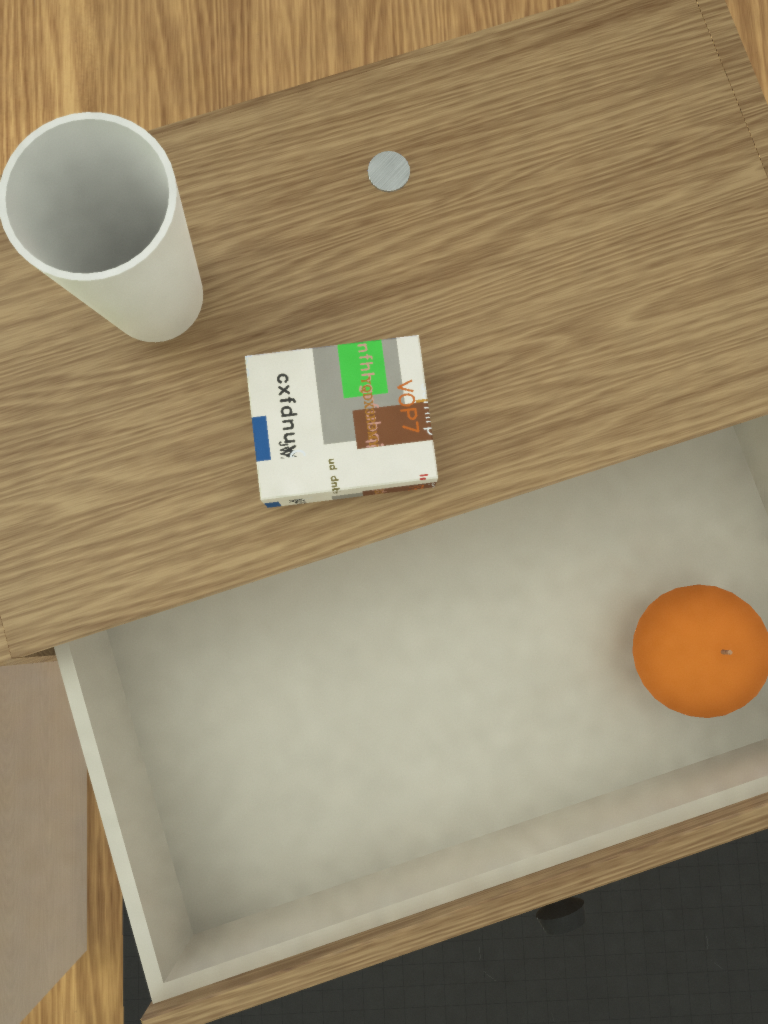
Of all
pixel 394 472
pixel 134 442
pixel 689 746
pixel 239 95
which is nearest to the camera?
pixel 394 472

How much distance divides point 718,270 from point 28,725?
1240mm

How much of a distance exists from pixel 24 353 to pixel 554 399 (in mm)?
279

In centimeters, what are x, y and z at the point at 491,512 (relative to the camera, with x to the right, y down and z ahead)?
(6.8, 0.0, 57.6)

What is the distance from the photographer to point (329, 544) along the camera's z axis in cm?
46.3

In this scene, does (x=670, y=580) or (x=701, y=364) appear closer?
(x=701, y=364)

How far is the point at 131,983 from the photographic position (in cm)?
98.3

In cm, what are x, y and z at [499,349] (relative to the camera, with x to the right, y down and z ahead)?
(6.1, -8.5, 47.6)

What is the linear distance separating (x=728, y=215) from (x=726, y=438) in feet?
0.498

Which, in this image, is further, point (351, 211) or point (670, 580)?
point (670, 580)

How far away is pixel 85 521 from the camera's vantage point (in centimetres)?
46.4

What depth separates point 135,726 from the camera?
558 mm

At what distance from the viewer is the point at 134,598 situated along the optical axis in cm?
45.9

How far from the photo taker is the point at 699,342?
1.566ft

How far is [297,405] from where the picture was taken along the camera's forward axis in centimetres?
44.2

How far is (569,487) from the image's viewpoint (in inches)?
22.78

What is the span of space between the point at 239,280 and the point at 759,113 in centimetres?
29.7
